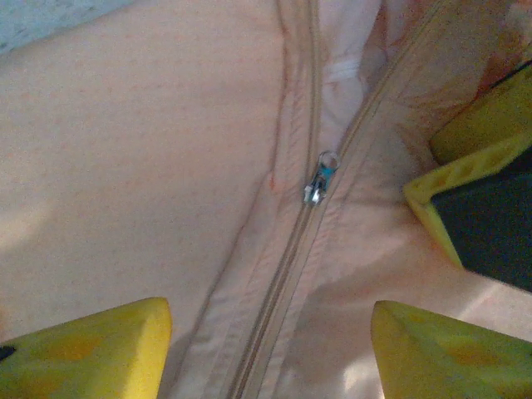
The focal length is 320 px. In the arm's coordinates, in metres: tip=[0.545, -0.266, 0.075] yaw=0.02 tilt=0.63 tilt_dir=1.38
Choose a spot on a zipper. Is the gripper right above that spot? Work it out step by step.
Zipper: at (246, 382)
Going straight down, the gripper lands at: (255, 295)
Gap right in the image: about -0.005 m
Gap up in the image: about -0.034 m
Image right, in the arm's axes = (cos(yaw), sin(yaw)) = (cos(0.02), sin(0.02)) = (1.000, 0.020)
Image up, in the arm's axes = (-sin(yaw), cos(yaw)) = (-0.020, 1.000)
Move = gap right * image right + gap up * image up = -0.005 * (1.000, 0.020) + (-0.034) * (-0.020, 1.000) = (-0.004, -0.034) m
Target = tip + move = (0.545, -0.266) + (-0.004, -0.034) = (0.541, -0.300) m
Distance to move = sqrt((-0.004)^2 + (-0.034)^2) = 0.034 m
Lined up (within 0.02 m)? 0.034 >= 0.02, so no
